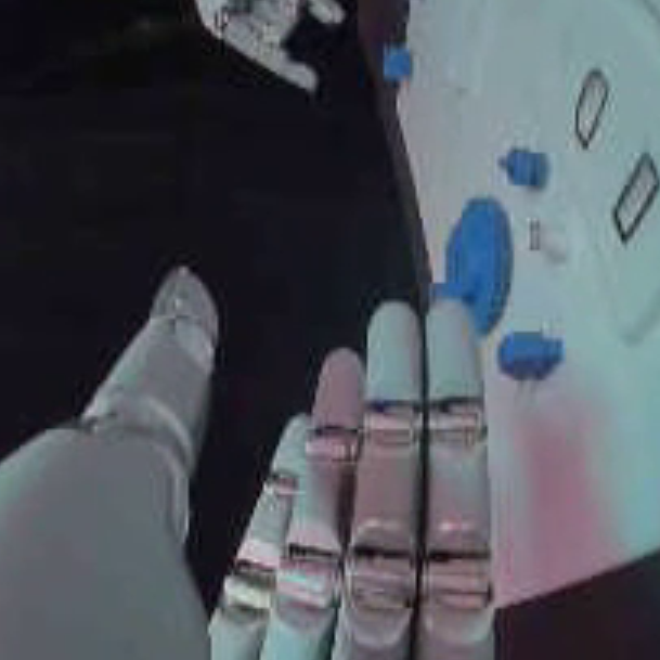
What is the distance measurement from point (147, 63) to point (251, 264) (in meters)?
0.687

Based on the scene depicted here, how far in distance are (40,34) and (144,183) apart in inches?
24.96

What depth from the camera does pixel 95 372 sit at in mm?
772

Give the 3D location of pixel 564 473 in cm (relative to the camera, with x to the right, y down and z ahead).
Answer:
(11.6, 4.6, 20.7)

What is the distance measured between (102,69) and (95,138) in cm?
25.2

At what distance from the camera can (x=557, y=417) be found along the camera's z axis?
0.217 meters

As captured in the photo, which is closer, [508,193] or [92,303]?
[508,193]

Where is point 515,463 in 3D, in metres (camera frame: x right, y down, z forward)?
(0.112, 0.055, 0.260)

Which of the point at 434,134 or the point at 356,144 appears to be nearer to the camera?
the point at 434,134

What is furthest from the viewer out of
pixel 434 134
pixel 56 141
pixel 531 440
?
pixel 56 141

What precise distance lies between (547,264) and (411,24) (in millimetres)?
247

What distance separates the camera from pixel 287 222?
0.969m

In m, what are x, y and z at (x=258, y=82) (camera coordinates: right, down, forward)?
(-0.157, -0.540, 1.187)

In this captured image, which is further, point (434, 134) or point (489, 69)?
point (434, 134)

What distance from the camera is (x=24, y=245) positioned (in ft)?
3.000

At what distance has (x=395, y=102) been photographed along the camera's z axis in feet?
1.591

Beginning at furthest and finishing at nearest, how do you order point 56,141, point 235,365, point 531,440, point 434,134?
point 56,141, point 235,365, point 434,134, point 531,440

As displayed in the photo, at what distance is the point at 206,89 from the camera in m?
1.169

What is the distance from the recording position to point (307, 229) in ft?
3.157

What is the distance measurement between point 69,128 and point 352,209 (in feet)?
2.600

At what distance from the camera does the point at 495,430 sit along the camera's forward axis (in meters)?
0.287

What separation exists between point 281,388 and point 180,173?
51.6 cm

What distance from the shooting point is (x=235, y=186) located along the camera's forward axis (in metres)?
1.010
